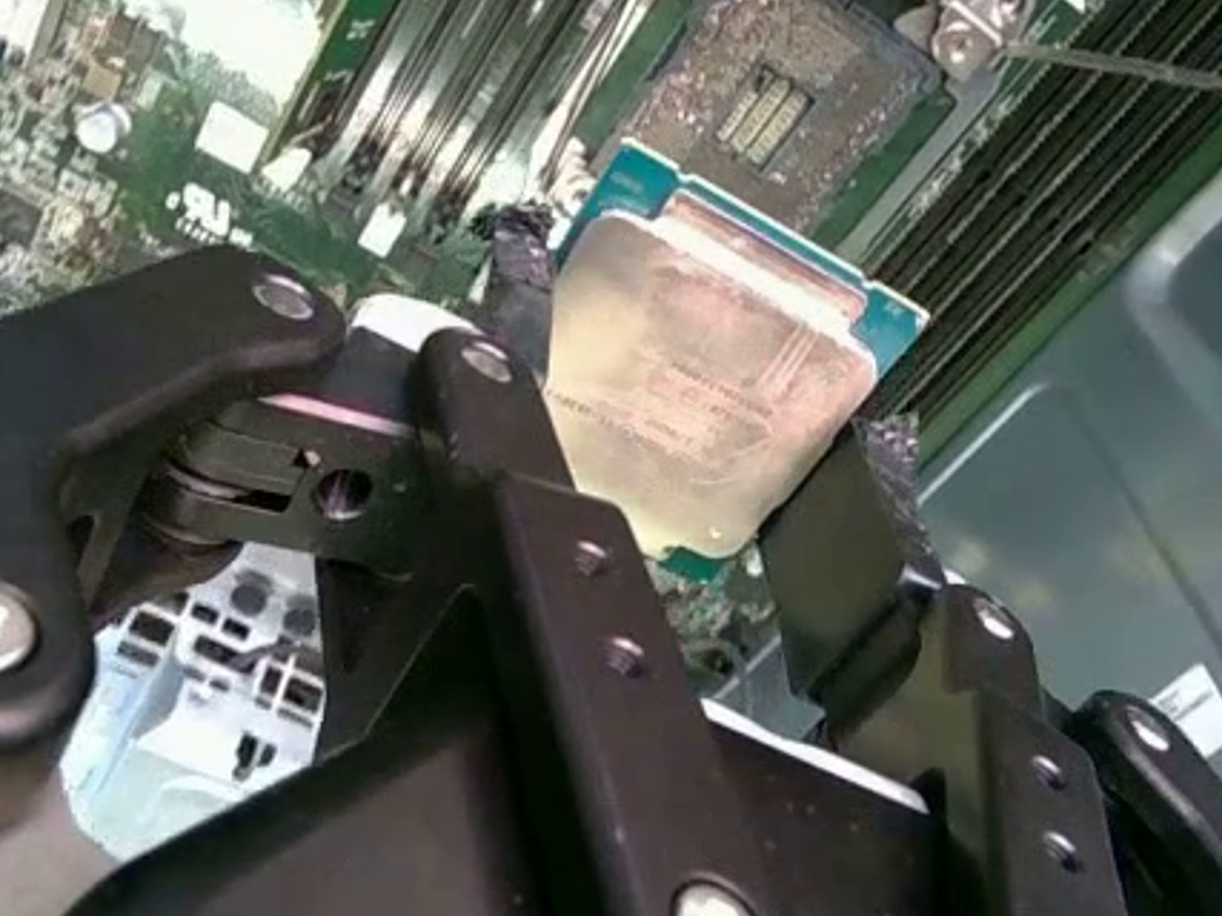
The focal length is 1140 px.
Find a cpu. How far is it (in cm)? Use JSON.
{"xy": [708, 359], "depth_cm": 14.2}
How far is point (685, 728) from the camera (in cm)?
7.5
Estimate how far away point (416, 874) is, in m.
0.06
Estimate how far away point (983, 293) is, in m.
0.26
